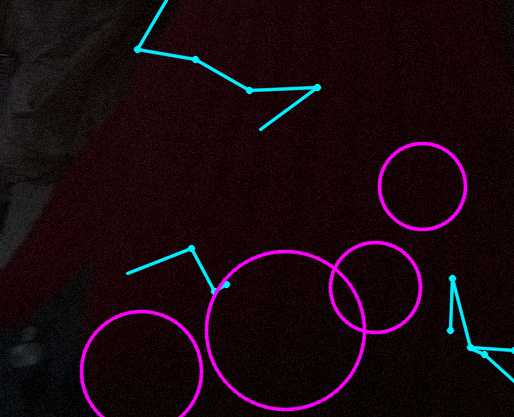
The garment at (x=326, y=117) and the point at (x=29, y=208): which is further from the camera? Probably the point at (x=29, y=208).
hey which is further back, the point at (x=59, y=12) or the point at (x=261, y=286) Farther: the point at (x=59, y=12)
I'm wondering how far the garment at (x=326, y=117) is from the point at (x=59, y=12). Just about 460 mm.
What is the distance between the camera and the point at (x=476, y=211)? Depth: 72 mm.
